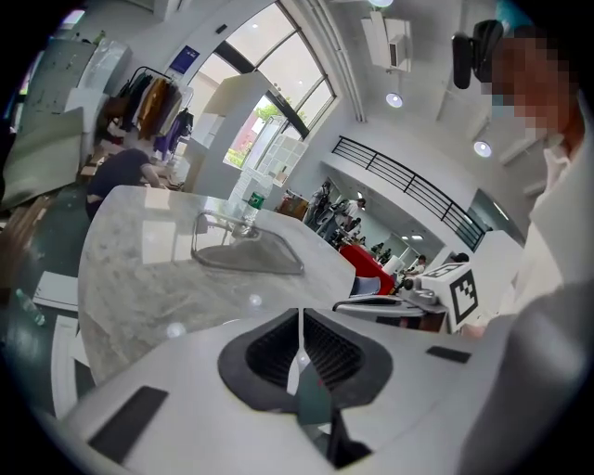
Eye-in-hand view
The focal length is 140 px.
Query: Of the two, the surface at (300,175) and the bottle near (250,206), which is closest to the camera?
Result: In the comparison between the surface at (300,175) and the bottle near (250,206), the closer to the camera is the bottle near (250,206).
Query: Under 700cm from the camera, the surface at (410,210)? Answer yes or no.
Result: yes
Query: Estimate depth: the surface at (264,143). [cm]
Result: The depth of the surface at (264,143) is 341.0cm.
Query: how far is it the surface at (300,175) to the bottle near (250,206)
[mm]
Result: distance from the surface at (300,175) to the bottle near (250,206) is roughly 4410mm
